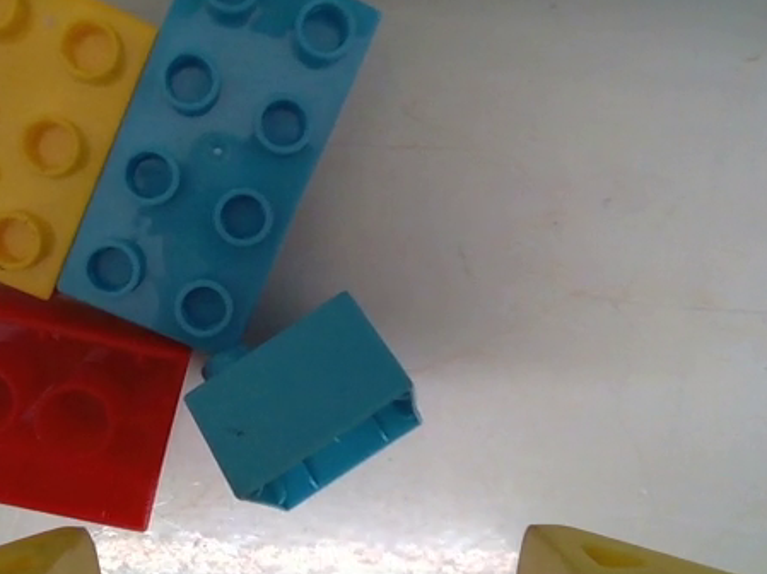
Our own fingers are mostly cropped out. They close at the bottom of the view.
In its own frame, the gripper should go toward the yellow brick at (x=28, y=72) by 0.04 metres to the left and 0.06 metres up.
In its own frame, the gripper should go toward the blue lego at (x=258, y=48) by 0.01 metres to the left and 0.06 metres up.
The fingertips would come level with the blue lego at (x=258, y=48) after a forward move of 0.05 metres.
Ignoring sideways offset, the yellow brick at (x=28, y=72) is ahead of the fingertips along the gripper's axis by 0.04 metres.
